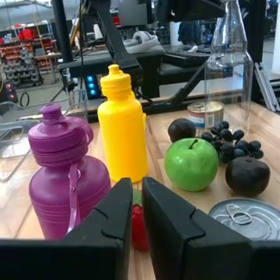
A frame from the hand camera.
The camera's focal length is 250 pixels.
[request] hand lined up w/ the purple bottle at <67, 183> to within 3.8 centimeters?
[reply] Nope
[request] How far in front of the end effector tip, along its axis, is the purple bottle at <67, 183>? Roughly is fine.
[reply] 3 inches
